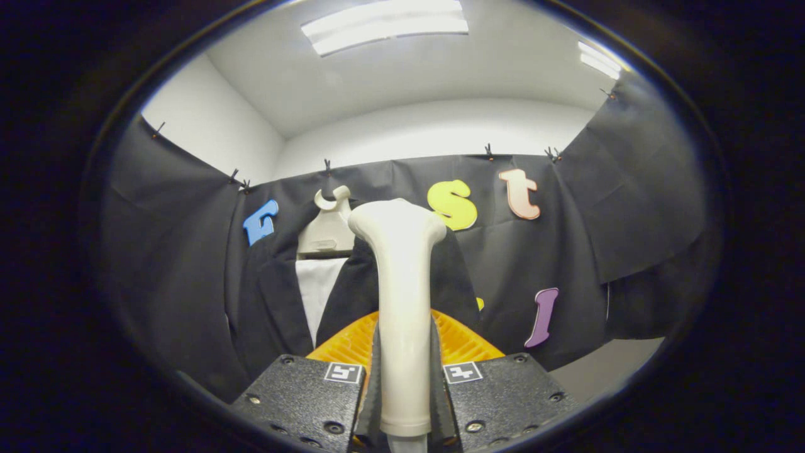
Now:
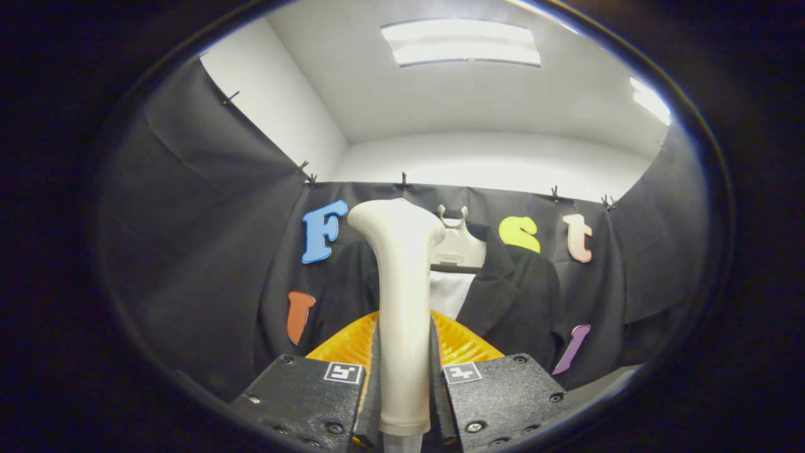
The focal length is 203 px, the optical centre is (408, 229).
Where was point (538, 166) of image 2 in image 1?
[474, 128]
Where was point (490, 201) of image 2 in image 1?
[417, 170]
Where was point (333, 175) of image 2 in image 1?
[271, 176]
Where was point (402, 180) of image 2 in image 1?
[326, 166]
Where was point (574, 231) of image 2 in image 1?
[515, 188]
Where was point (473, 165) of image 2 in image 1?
[404, 137]
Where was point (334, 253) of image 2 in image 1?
[274, 252]
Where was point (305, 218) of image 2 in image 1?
[245, 224]
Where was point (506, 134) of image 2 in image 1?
[438, 101]
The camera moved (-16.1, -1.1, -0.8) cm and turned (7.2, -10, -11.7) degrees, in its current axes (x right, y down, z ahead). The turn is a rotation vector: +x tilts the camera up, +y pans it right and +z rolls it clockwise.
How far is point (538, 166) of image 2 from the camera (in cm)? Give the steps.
Same point in image 1: (474, 128)
Lens distortion: too large to triangulate
Depth by eye ≈ 142.1 cm
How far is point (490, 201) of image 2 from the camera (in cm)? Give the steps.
Same point in image 1: (417, 170)
Lens distortion: too large to triangulate
Depth by eye ≈ 90.3 cm
